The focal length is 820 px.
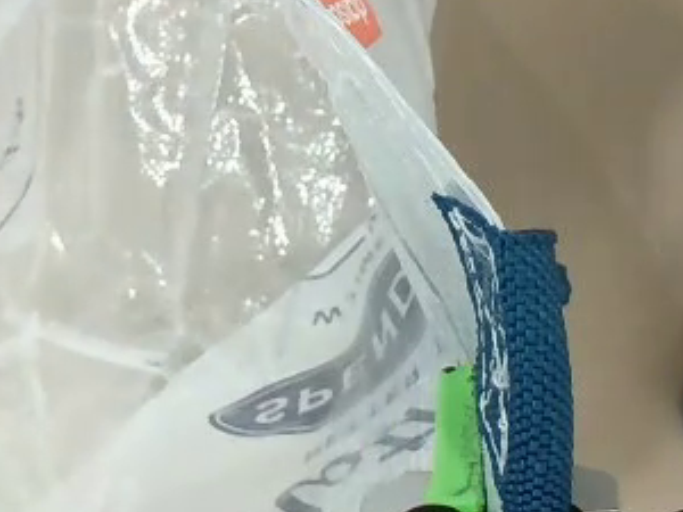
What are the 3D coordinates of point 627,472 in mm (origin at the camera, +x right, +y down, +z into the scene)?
(149, 115, 405)

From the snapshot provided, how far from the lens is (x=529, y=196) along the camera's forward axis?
0.372 metres

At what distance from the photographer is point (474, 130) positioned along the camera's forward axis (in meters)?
0.368

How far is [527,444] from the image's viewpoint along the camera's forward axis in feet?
0.339

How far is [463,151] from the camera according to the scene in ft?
1.219

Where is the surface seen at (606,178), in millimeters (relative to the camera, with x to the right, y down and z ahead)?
(122, -35, 363)

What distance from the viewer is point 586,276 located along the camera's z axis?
37.9 cm

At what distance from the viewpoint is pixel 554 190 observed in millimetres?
369

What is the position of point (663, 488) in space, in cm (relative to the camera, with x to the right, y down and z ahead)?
(17.0, 12.6, 40.5)

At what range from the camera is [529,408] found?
0.104m

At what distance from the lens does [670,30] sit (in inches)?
13.33

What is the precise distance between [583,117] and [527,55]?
0.038 metres

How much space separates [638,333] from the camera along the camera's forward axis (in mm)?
382
